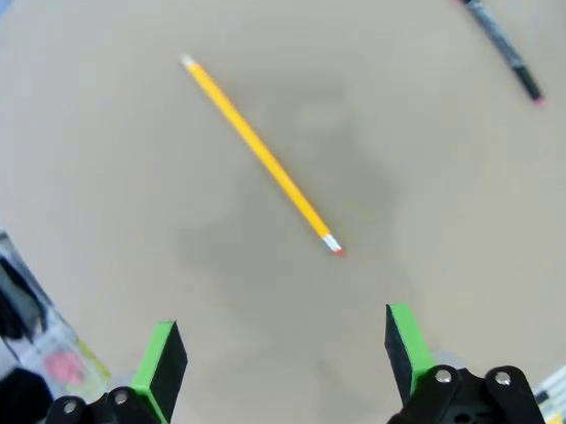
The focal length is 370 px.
The depth of the spot at pixel column 208, row 168 is 27.0 cm.
Measured in 3D, the distance from the spot at pixel column 147, row 264 to the spot at pixel column 315, row 103 is 18.4 cm.
The direct distance between the spot at pixel column 239, row 340 and the spot at pixel column 548, row 203 works out to 28.1 cm.
